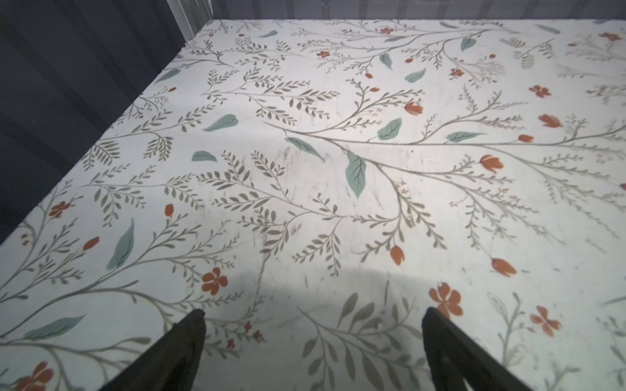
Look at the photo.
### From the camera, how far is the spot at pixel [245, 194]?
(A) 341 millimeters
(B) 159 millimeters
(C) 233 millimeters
B

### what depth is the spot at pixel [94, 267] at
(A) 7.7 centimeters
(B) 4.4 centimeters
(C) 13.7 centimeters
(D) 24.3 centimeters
C

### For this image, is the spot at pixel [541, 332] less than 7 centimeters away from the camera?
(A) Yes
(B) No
B

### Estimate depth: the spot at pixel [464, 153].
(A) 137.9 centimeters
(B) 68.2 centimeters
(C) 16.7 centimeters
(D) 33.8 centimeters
C

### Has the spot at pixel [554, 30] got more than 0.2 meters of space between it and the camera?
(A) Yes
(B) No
A

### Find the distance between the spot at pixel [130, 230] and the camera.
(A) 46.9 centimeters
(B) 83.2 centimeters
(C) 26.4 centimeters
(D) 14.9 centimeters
D

